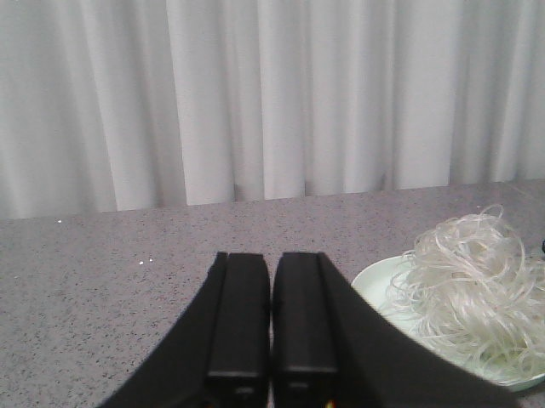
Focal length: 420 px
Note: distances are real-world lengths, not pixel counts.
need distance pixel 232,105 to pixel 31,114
316mm.
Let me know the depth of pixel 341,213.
635mm.
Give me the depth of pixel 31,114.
666mm.
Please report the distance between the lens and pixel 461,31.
641mm.
